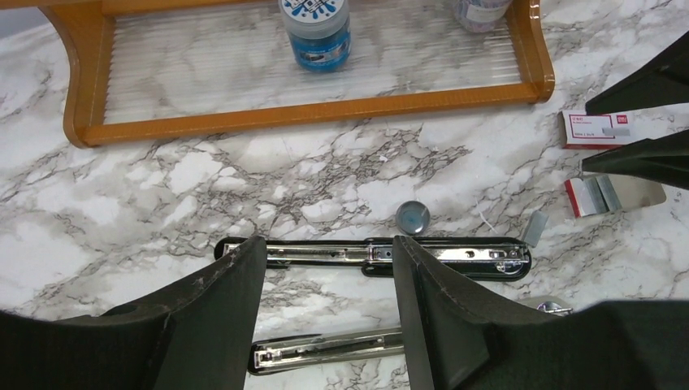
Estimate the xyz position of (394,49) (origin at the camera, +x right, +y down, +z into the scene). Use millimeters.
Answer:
(53, -170, 400)

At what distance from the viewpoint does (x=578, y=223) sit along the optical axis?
33.9cm

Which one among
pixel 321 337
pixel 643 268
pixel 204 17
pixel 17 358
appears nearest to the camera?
pixel 17 358

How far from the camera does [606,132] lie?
0.353 m

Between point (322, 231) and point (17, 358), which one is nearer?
point (17, 358)

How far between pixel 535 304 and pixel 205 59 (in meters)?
0.435

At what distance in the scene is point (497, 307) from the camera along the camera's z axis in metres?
0.075

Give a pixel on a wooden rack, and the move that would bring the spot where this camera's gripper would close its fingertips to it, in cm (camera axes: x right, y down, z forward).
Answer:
(308, 112), offset (-3.3, -10.8, 21.2)

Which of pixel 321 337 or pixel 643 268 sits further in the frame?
pixel 643 268

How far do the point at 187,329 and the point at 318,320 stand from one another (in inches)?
10.63

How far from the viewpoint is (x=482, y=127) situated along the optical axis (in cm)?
37.1

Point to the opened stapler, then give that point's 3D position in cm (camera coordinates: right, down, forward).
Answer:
[455,257], at (9.5, 5.1, 30.9)

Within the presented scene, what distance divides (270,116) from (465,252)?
0.761ft

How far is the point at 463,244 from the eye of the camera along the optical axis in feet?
1.055

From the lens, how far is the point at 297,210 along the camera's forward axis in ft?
1.168

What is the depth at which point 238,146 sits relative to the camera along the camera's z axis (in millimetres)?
378

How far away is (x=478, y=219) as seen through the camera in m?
0.345

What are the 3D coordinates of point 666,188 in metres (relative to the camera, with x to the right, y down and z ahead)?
(0.316, -0.010, 0.345)

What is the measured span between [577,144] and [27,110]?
1.992 feet
